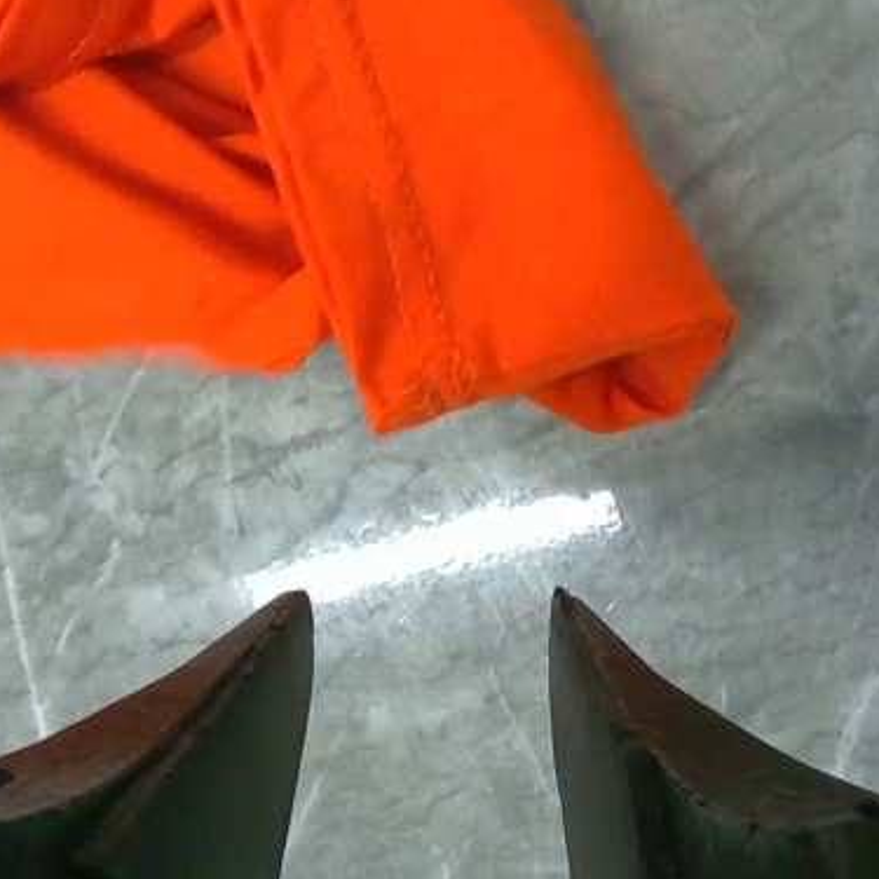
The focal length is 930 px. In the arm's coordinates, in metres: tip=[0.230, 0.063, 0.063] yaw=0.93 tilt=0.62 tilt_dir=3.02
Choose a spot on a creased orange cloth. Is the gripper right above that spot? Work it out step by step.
Creased orange cloth: at (230, 155)
Going straight down, the gripper lands at: (522, 505)
Error right in the image ≈ -0.054 m
Error up in the image ≈ 0.071 m
Image right, in the arm's axes = (cos(yaw), sin(yaw)) = (cos(0.93), sin(0.93)) = (0.598, 0.802)
Image up, in the arm's axes = (-sin(yaw), cos(yaw)) = (-0.802, 0.598)
Move = error right * image right + error up * image up = -0.054 * (0.598, 0.802) + 0.071 * (-0.802, 0.598) = (-0.089, -0.001) m
Target = tip + move = (0.230, 0.063) + (-0.089, -0.001) = (0.141, 0.062) m
Distance to move = sqrt((-0.089)^2 + (-0.001)^2) = 0.089 m
Lined up (within 0.02 m)? 0.089 >= 0.02, so no
